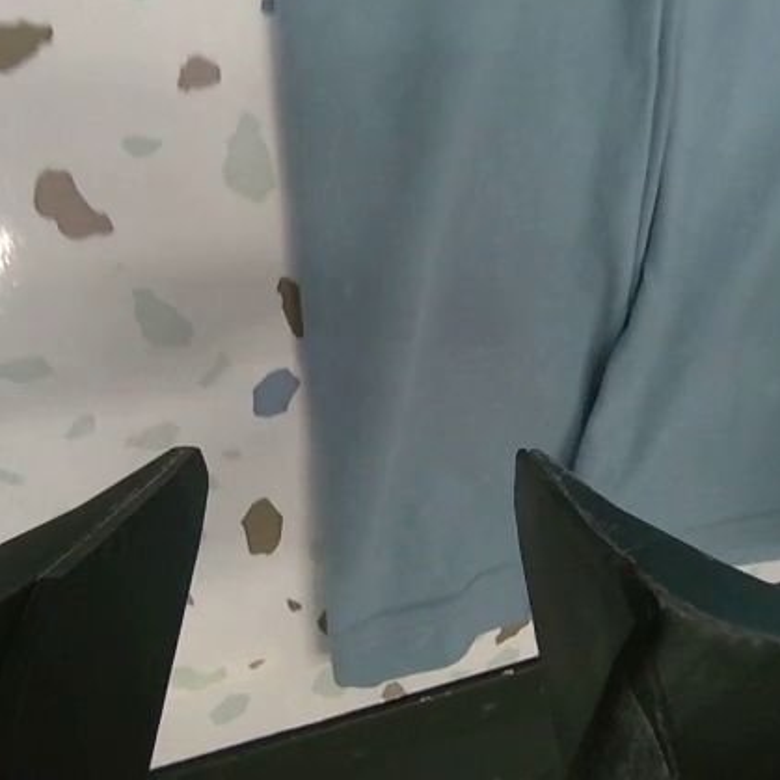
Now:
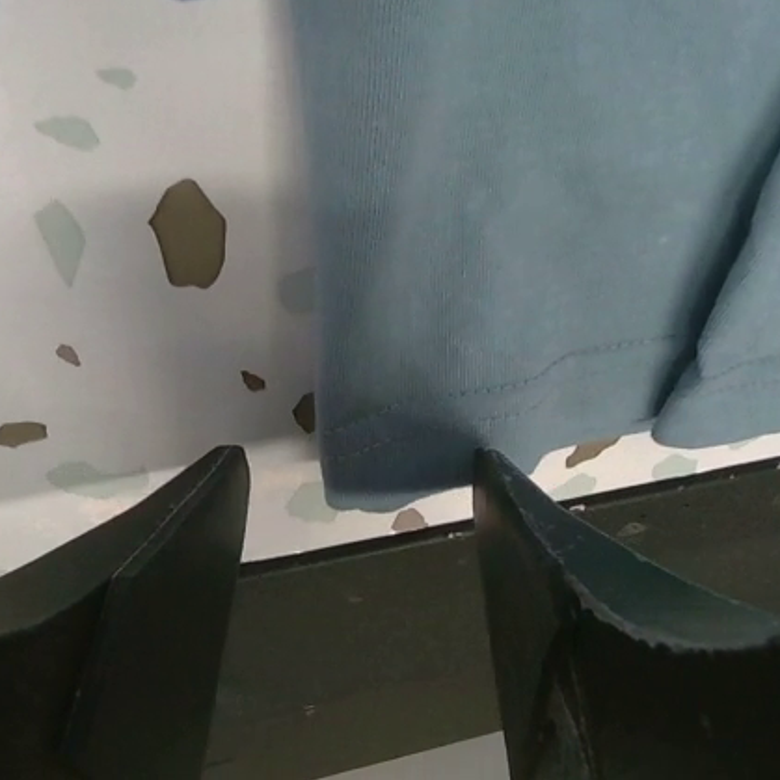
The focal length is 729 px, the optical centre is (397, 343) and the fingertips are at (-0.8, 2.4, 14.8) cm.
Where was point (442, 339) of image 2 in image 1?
[402, 573]
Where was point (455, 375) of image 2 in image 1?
[411, 594]
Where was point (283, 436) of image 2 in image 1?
[311, 638]
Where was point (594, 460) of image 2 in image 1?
[514, 638]
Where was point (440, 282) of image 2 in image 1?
[403, 536]
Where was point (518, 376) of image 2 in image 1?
[449, 593]
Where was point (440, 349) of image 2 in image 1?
[401, 578]
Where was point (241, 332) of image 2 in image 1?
[287, 576]
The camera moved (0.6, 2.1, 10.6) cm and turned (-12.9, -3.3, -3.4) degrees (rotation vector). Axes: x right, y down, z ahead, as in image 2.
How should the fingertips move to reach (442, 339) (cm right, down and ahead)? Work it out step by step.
In image 1: (402, 573)
Lens distortion: small
Without the rotation = (402, 573) rotated by (12.9, 3.3, 3.4) degrees = (435, 403)
Parallax in y = 403 − 339 = 64 px
Pixels from centre = 403 − 343 = 60 px
Depth = (focal length × move down − pixels from centre × move ahead) / parallax = (729 × 2.1 − 60 × 10.6) / 64 = (1530.9 − 636) / 64 = 894.9 / 64 = 14.0 cm
Right of the camera = (x − centre x) × depth / focal length = (442 − 397) × 14.0 / 729 = 0.9 cm
Down from the camera = (y − centre y) × depth / focal length = (339 − 343) × 14.0 / 729 = -0.1 cm
Offset = (right, down, depth) − fingertips = (0.9, -0.1, 14.0) − (-0.8, 2.4, 14.8) = (1.7, -2.5, -0.8) cm
Between the fingers? no
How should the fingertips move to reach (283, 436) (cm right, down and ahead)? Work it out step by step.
In image 1: (311, 638)
Lens distortion: small
Without the rotation = (311, 638) rotated by (12.9, 3.3, 3.4) degrees = (346, 455)
Parallax in x = 346 − 283 = 63 px
Pixels from centre = 346 − 397 = -51 px
Depth = (focal length × move right − pixels from centre × move ahead) / parallax = (729 × 0.6 − (-51) × 10.6) / 63 = (437.4 − (-540.6)) / 63 = 978 / 63 = 15.5 cm
Right of the camera = (x − centre x) × depth / focal length = (283 − 397) × 15.5 / 729 = -2.4 cm
Down from the camera = (y − centre y) × depth / focal length = (436 − 343) × 15.5 / 729 = 2.0 cm
Offset = (right, down, depth) − fingertips = (-2.4, 2.0, 15.5) − (-0.8, 2.4, 14.8) = (-1.6, -0.4, 0.7) cm
Between the fingers? maybe
